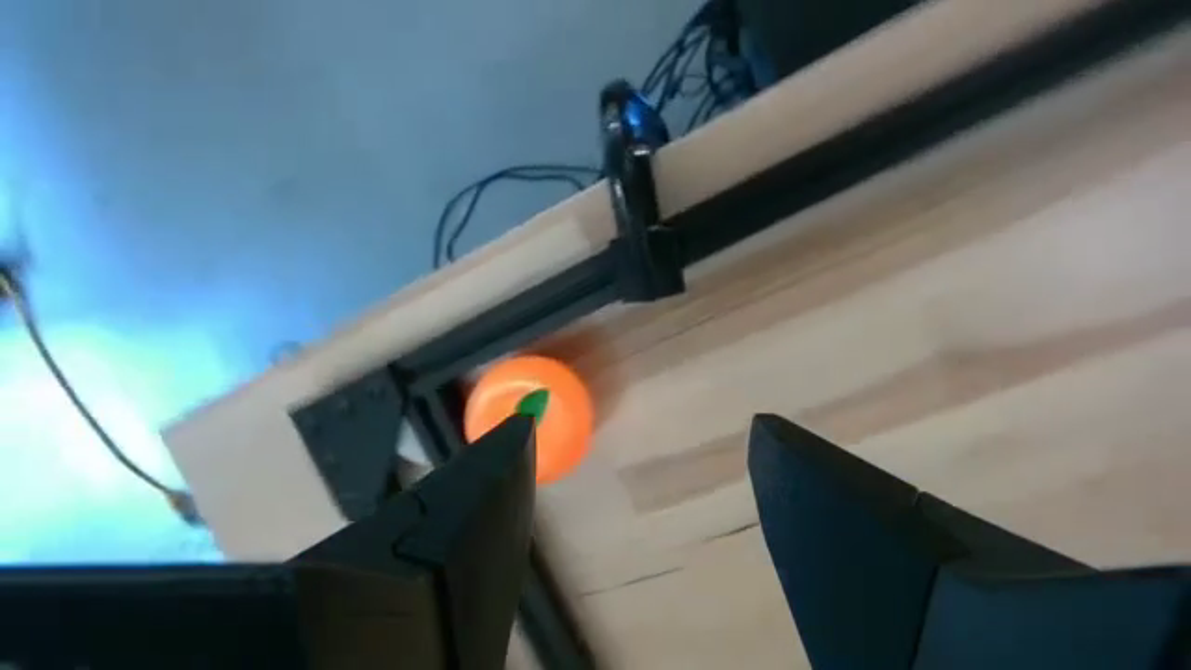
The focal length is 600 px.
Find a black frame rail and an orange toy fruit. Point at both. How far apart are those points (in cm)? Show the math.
Black frame rail: at (629, 272), depth ≈ 22.2 cm
Orange toy fruit: at (518, 375), depth ≈ 22.8 cm
Gap across the image ≈ 5.7 cm
Depth gap = 22.8 − 22.2 = 0.6 cm
Straight-line distance = √(gap across the image² + depth gap²) = √(5.7² + 0.6²) = 5.7 cm
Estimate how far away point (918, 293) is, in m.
0.224
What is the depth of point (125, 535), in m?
1.479
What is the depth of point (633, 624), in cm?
28.3
